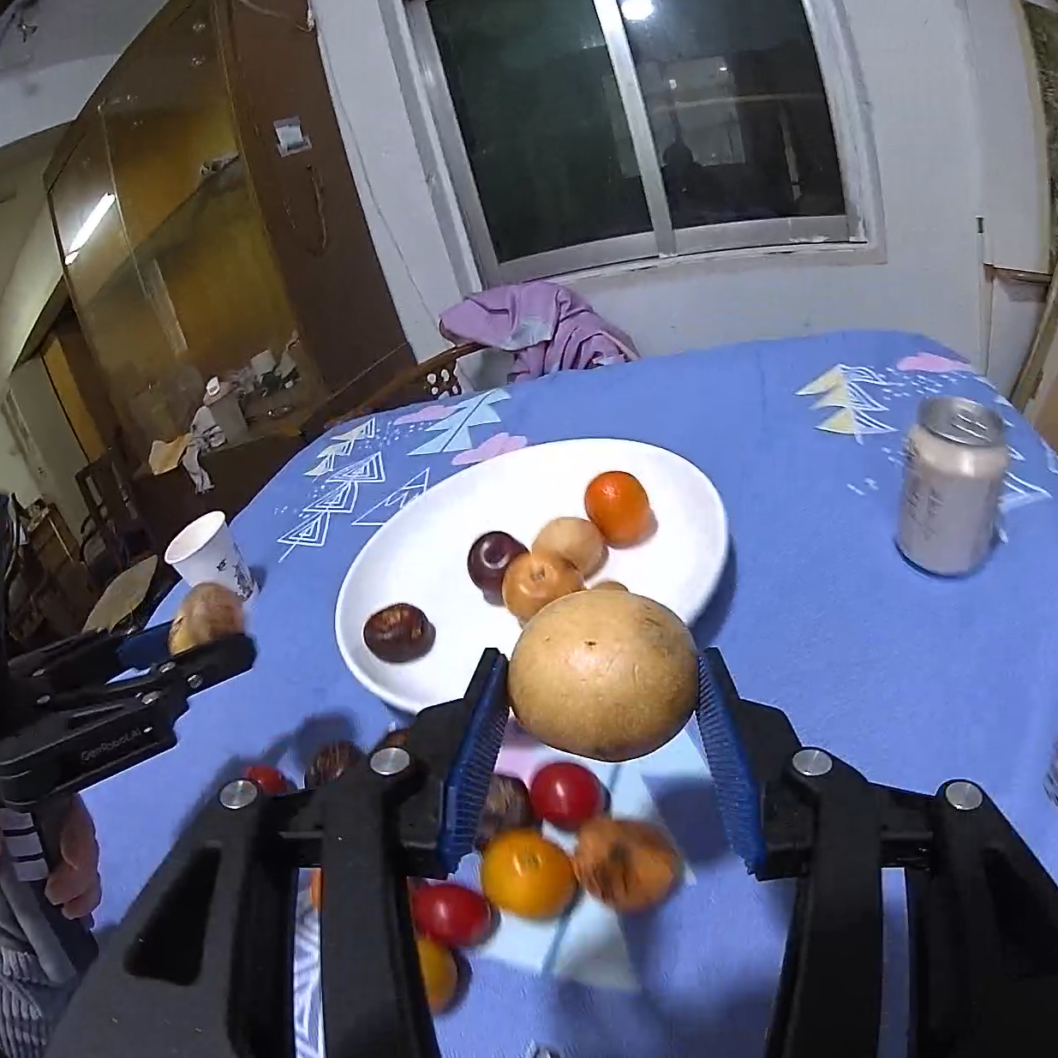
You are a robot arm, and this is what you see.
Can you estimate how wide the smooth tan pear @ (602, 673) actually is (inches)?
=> 1.6
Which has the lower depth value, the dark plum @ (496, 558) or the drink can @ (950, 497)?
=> drink can
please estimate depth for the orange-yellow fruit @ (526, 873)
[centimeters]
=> 16.5
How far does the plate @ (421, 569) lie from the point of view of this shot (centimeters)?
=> 37.6
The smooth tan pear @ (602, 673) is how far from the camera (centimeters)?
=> 10.7
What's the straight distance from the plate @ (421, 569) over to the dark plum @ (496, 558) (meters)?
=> 0.097
